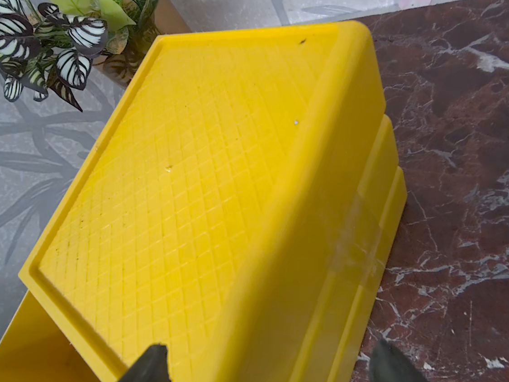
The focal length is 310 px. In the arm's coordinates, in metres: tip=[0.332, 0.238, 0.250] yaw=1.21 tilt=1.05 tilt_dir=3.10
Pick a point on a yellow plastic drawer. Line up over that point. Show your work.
Yellow plastic drawer: at (214, 244)
Spot straight below the gripper: (395, 364)
Offset right in the image ≈ -0.042 m
Offset up in the image ≈ 0.046 m
Image right, in the arm's axes = (cos(yaw), sin(yaw)) = (cos(1.21), sin(1.21)) = (0.353, 0.936)
Image up, in the arm's axes = (-sin(yaw), cos(yaw)) = (-0.936, 0.353)
Move = offset right × image right + offset up × image up = -0.042 × (0.353, 0.936) + 0.046 × (-0.936, 0.353) = (-0.058, -0.023) m
Goal = tip + move = (0.332, 0.238) + (-0.058, -0.023) = (0.274, 0.215) m
Length of the move = √((-0.058)² + (-0.023)²) = 0.062 m
Lined up before the move (within 0.02 m)? 0.062 ≥ 0.02, so no
